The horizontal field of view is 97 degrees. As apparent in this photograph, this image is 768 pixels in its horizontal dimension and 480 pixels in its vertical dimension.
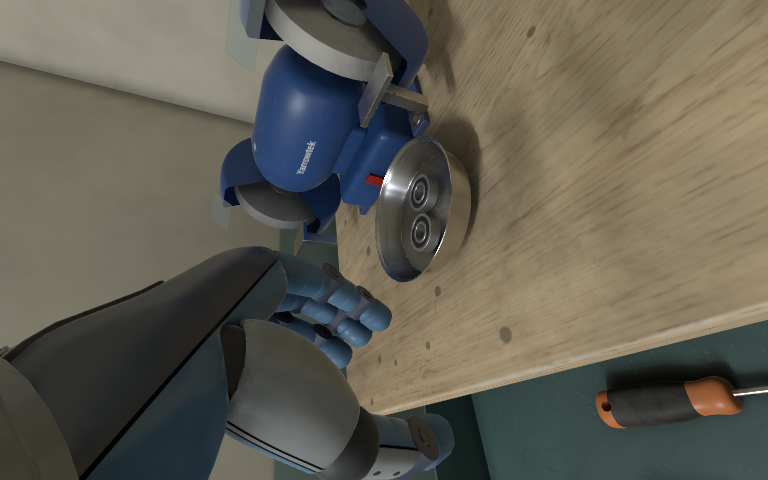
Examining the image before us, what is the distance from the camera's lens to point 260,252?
11.1 cm

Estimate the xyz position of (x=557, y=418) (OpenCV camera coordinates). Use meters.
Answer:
(0.196, 0.201, 0.384)

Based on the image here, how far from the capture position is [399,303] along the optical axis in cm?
42.7

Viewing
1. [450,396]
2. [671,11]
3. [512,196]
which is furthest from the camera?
[450,396]

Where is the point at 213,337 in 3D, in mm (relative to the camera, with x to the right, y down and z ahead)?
(-35, 20, 69)

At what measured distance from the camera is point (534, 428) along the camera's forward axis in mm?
409

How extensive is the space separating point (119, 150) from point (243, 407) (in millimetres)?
754

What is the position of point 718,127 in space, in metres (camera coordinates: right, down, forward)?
(0.163, -0.055, 0.167)

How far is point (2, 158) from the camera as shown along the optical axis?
1.776 feet

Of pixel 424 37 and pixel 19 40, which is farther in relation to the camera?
pixel 19 40

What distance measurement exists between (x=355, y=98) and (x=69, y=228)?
0.50m

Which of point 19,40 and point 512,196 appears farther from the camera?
point 19,40

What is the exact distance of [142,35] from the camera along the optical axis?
0.61 metres

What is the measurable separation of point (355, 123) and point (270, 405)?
39.6cm

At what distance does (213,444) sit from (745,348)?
14.33 inches

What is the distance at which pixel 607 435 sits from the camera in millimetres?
336

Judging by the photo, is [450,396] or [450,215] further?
[450,396]

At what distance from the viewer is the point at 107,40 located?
24.14 inches

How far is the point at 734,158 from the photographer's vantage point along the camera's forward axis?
16.0cm

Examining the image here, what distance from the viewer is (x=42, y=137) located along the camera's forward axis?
1.915ft

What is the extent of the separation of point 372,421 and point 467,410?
46.7 centimetres

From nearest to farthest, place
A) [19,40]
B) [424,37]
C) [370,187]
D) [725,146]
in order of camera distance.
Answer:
[725,146]
[424,37]
[370,187]
[19,40]

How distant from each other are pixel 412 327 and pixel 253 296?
0.32m
